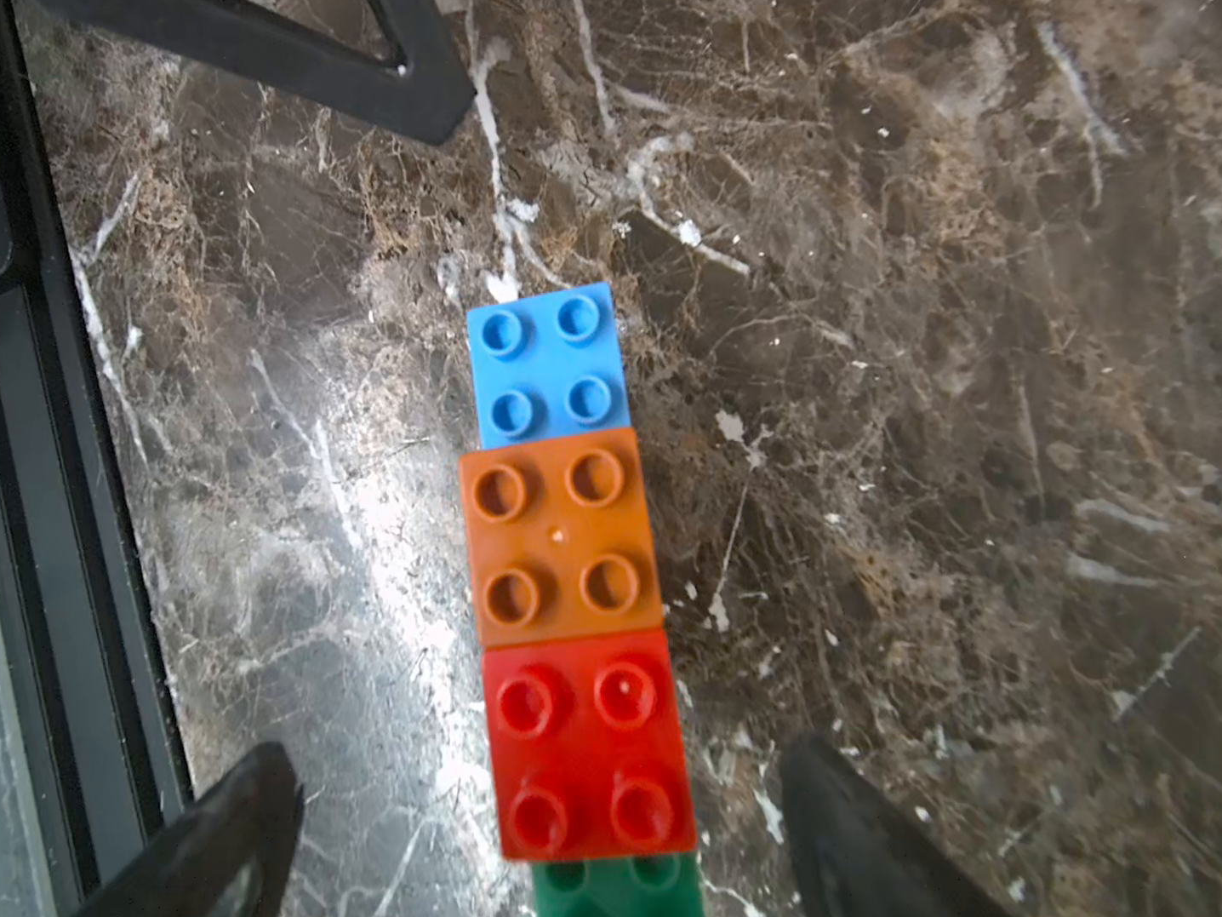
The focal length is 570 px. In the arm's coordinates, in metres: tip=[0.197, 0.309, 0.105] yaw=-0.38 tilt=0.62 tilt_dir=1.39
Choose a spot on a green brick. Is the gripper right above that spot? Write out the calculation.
Green brick: pixel (619, 910)
Spot straight below the gripper: (540, 773)
Gap right in the image ≈ 0.013 m
Gap up in the image ≈ -0.024 m
Image right, in the arm's axes = (cos(yaw), sin(yaw)) = (cos(-0.38), sin(-0.38)) = (0.929, -0.371)
Image up, in the arm's axes = (-sin(yaw), cos(yaw)) = (0.371, 0.929)
Move = gap right · image right + gap up · image up = 0.013 · (0.929, -0.371) + (-0.024) · (0.371, 0.929) = (0.003, -0.027) m
Goal = tip + move = (0.197, 0.309) + (0.003, -0.027) = (0.200, 0.282) m
Distance to move = √(0.003² + (-0.027)²) = 0.027 m
Lined up (within 0.02 m)? 0.027 ≥ 0.02, so no
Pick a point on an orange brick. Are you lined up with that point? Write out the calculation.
Orange brick: pixel (557, 539)
Spot straight below the gripper: (540, 773)
Gap right in the image ≈ 0.004 m
Gap up in the image ≈ 0.036 m
Image right, in the arm's axes = (cos(yaw), sin(yaw)) = (cos(-0.38), sin(-0.38)) = (0.929, -0.371)
Image up, in the arm's axes = (-sin(yaw), cos(yaw)) = (0.371, 0.929)
Move = gap right · image right + gap up · image up = 0.004 · (0.929, -0.371) + 0.036 · (0.371, 0.929) = (0.017, 0.032) m
Goal = tip + move = (0.197, 0.309) + (0.017, 0.032) = (0.214, 0.341) m
Distance to move = √(0.017² + 0.032²) = 0.036 m
Lined up (within 0.02 m)? 0.036 ≥ 0.02, so no
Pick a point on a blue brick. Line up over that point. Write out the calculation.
Blue brick: pixel (549, 367)
Spot straight below the gripper: (540, 773)
Gap right in the image ≈ -0.001 m
Gap up in the image ≈ 0.069 m
Image right, in the arm's axes = (cos(yaw), sin(yaw)) = (cos(-0.38), sin(-0.38)) = (0.929, -0.371)
Image up, in the arm's axes = (-sin(yaw), cos(yaw)) = (0.371, 0.929)
Move = gap right · image right + gap up · image up = -0.001 · (0.929, -0.371) + 0.069 · (0.371, 0.929) = (0.025, 0.064) m
Goal = tip + move = (0.197, 0.309) + (0.025, 0.064) = (0.222, 0.373) m
Distance to move = √(0.025² + 0.064²) = 0.069 m
Already lined up (within 0.02 m)? 0.069 ≥ 0.02, so no
